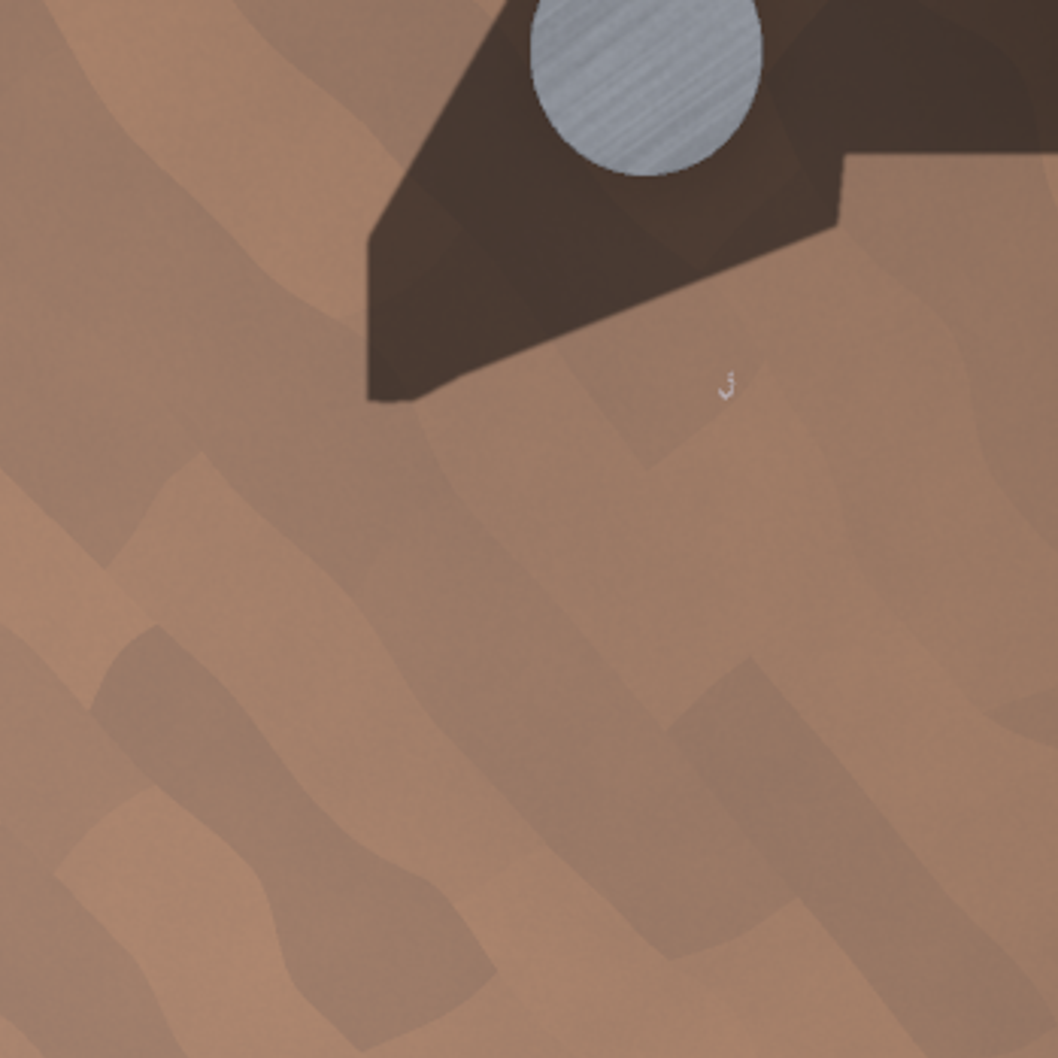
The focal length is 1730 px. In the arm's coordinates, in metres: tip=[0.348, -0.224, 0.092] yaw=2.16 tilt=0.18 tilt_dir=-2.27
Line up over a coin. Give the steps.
Coin: pixel (647, 77)
Where the gripper would land: (552, 654)
Error right in the image: about 0.011 m
Error up in the image: about 0.060 m
Image right, in the arm's axes = (cos(yaw), sin(yaw)) = (cos(2.16), sin(2.16)) = (-0.556, 0.831)
Image up, in the arm's axes = (-sin(yaw), cos(yaw)) = (-0.831, -0.556)
Move = error right * image right + error up * image up = 0.011 * (-0.556, 0.831) + 0.060 * (-0.831, -0.556) = (-0.056, -0.024) m
Goal = tip + move = (0.348, -0.224) + (-0.056, -0.024) = (0.292, -0.248) m
Distance to move = sqrt((-0.056)^2 + (-0.024)^2) = 0.061 m
Lined up already (within 0.02 m)? 0.061 >= 0.02, so no
